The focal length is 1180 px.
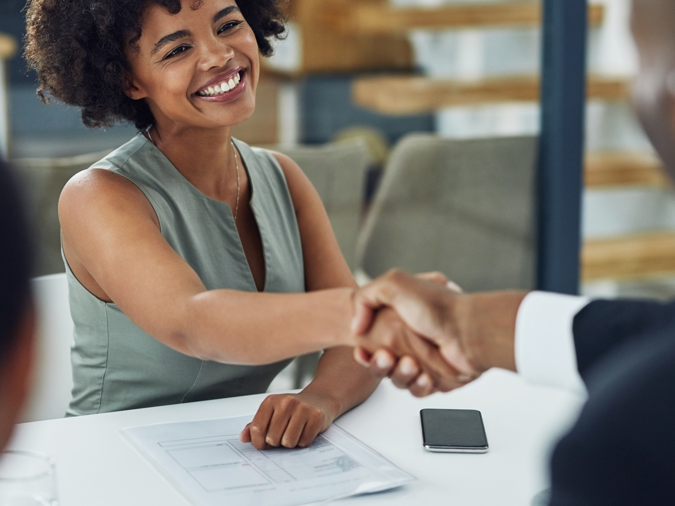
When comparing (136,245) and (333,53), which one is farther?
(333,53)

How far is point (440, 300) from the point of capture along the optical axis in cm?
159

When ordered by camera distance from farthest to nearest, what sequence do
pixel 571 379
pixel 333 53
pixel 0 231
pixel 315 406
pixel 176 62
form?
pixel 333 53, pixel 176 62, pixel 315 406, pixel 571 379, pixel 0 231

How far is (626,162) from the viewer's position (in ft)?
12.0

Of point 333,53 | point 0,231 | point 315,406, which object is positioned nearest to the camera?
point 0,231

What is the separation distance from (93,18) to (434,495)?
1.00 meters

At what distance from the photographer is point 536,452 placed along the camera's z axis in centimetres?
159

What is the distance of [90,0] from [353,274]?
1.26 meters

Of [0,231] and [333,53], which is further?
[333,53]

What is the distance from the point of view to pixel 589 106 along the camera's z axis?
11.8ft

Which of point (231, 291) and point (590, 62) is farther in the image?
point (590, 62)

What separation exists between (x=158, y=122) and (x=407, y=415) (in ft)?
2.27

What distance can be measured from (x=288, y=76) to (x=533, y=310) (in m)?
1.90

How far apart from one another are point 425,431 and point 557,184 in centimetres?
189

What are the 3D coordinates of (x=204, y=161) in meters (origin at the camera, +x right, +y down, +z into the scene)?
(-0.23, -0.16, 2.01)

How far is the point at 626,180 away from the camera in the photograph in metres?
3.66

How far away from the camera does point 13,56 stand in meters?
2.85

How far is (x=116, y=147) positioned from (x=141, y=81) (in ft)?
2.57

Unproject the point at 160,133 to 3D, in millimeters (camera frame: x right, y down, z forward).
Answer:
(-306, -206, 2021)

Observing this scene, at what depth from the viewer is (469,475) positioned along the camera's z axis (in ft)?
4.92

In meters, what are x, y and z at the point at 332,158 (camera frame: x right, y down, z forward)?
(-0.01, -0.25, 3.09)

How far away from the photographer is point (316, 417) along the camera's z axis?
160cm

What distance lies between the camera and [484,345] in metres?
1.51
